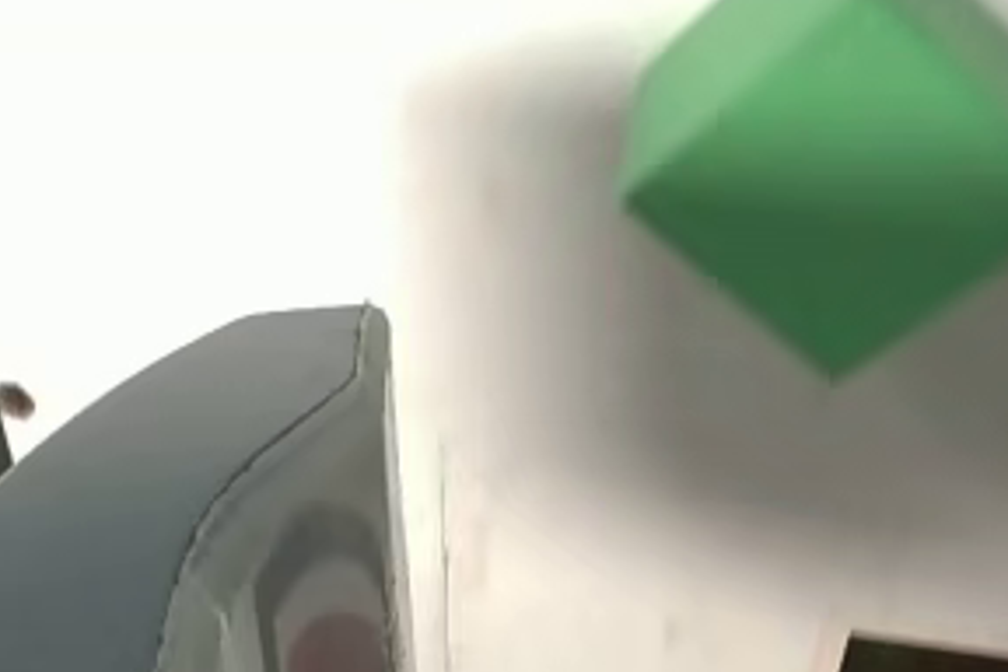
Would the green cube go between two walls 0.1 metres apart? True or false?
Answer:
true
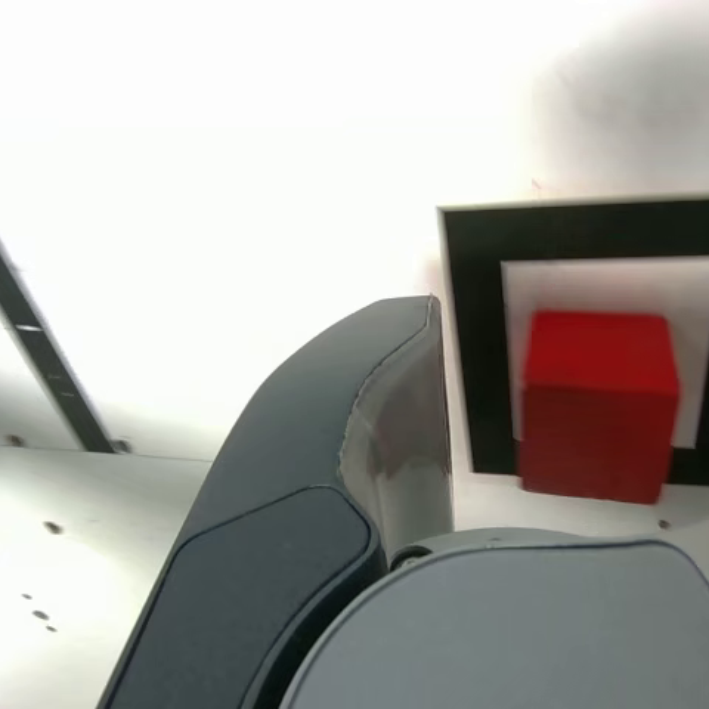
Would the red cube go between two walls 0.02 metres apart? True or false?
Answer:
false
